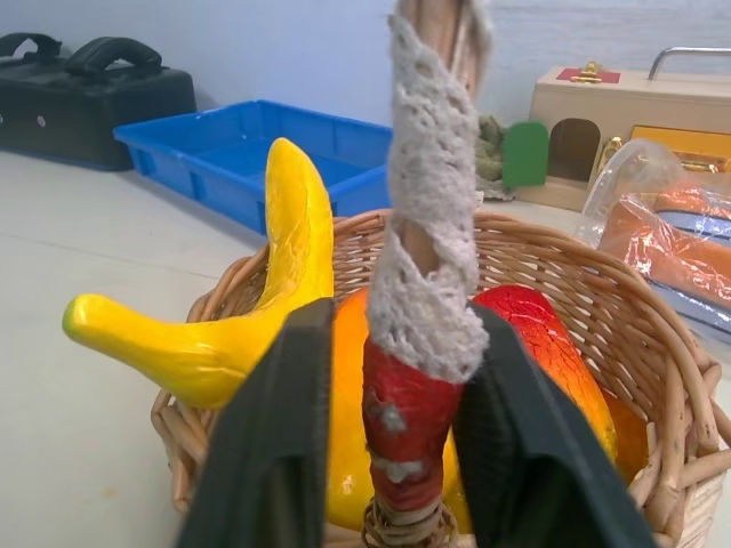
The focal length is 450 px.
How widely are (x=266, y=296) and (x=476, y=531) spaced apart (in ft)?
0.387

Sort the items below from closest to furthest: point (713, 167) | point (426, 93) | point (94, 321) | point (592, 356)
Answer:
point (426, 93) < point (94, 321) < point (592, 356) < point (713, 167)

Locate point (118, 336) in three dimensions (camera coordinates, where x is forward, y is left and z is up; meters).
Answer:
(0.106, 0.057, -0.016)

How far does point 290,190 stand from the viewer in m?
0.199

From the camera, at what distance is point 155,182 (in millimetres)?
584

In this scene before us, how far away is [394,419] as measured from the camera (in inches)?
2.73

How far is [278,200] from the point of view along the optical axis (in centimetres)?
20.0

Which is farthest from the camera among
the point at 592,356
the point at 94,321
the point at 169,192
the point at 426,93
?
the point at 169,192

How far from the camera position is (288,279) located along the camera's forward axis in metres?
0.169

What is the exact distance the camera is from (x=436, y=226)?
6.4cm

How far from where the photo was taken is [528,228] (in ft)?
0.763

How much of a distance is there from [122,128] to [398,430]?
0.631m

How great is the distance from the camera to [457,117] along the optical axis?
64 mm

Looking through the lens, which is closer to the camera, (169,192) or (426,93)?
(426,93)

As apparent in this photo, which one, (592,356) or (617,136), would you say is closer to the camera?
(592,356)

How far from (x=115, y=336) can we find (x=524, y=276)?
0.204m

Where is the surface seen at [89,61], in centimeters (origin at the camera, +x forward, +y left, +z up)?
(59.9, 35.8, 28.1)

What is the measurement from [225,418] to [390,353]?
0.082ft

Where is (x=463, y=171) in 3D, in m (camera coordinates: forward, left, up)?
(0.065, -0.015, 0.014)

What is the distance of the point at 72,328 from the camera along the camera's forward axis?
10.3 cm

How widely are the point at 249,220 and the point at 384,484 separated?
400mm

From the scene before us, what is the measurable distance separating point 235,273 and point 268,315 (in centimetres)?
7.7
